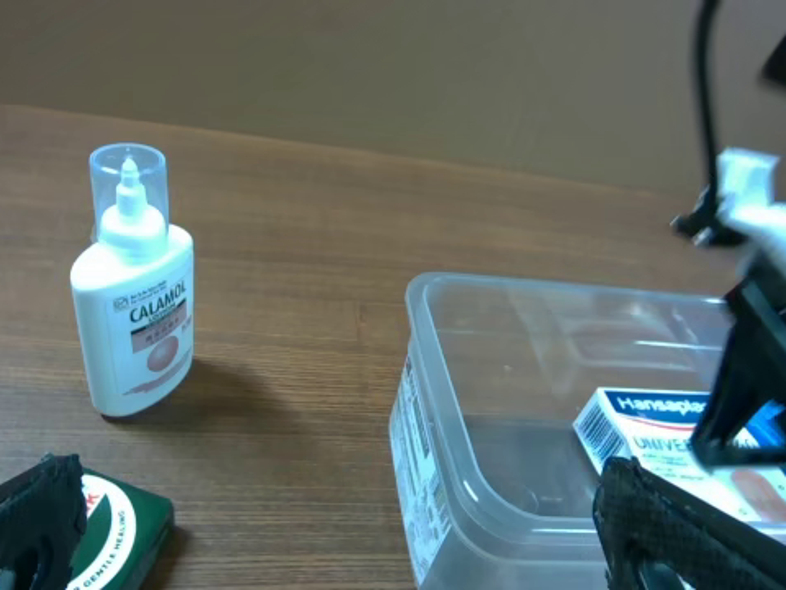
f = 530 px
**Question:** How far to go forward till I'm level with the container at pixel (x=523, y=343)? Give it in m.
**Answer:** approx. 0.170 m

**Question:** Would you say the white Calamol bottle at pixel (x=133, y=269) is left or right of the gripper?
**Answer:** left

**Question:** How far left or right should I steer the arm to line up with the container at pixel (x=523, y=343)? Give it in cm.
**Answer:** 9.5 cm right

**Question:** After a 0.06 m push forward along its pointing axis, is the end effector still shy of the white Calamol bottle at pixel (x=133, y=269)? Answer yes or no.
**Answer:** yes

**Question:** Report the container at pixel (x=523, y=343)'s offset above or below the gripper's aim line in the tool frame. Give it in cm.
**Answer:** 7.3 cm down

